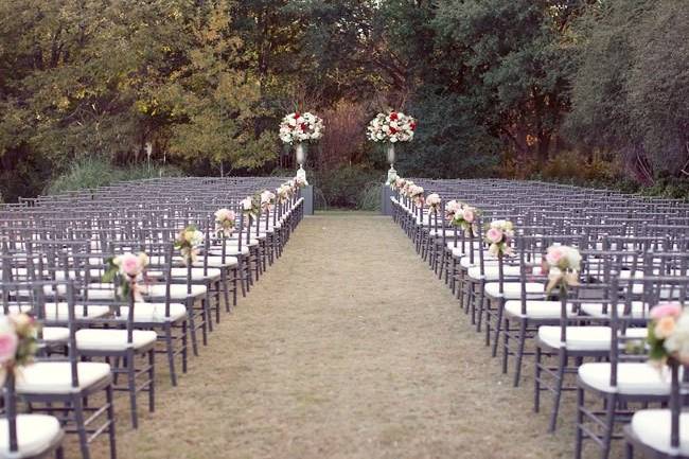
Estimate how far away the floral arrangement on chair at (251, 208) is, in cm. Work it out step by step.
Edge pixels: (251, 195), (251, 221)
Physical size ≈ 31.1 cm
Size in pixels = 221 - 195 = 26 px
Focal length ≈ 840 px
Distance from the camera = focal length * physical size / size in pixels = 840 * 31.1 / 26 = 1004.8 cm
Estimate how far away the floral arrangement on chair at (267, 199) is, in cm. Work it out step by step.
Edge pixels: (268, 190), (268, 211)
Physical size ≈ 28.7 cm
Size in pixels = 211 - 190 = 21 px
Distance from the camera = focal length * physical size / size in pixels = 840 * 28.7 / 21 = 1148.0 cm
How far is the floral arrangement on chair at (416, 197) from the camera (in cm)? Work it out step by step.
Edge pixels: (416, 185), (417, 206)
Physical size ≈ 37.2 cm
Size in pixels = sqrt((417 - 416)^2 + (206 - 185)^2) = 21 px
Distance from the camera = focal length * physical size / size in pixels = 840 * 37.2 / 21 = 1488.0 cm
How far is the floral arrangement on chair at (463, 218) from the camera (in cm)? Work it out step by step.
Edge pixels: (468, 204), (468, 236)
Physical size ≈ 30.8 cm
Size in pixels = 236 - 204 = 32 px
Distance from the camera = focal length * physical size / size in pixels = 840 * 30.8 / 32 = 808.5 cm
